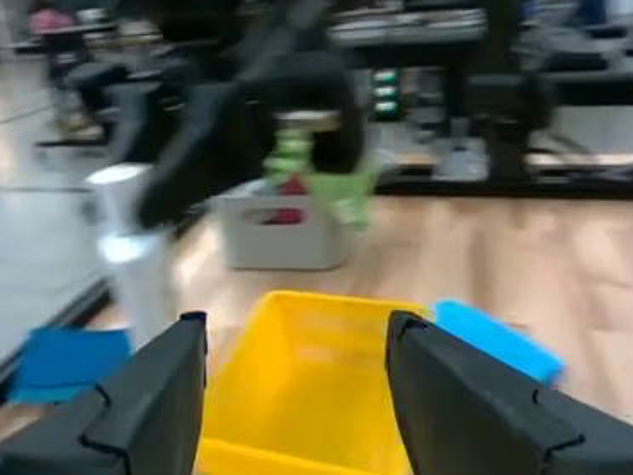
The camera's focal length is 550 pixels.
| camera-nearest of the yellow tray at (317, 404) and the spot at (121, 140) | The spot at (121, 140). |
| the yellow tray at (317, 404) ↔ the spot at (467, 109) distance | 429 mm. |
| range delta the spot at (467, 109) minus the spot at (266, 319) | 291 mm. |
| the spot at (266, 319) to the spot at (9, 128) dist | 5493 mm. |
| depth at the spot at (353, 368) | 389 mm. |
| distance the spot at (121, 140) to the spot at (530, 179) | 536 mm. |
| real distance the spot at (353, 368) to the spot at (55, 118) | 5206 mm. |
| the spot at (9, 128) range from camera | 4916 mm. |
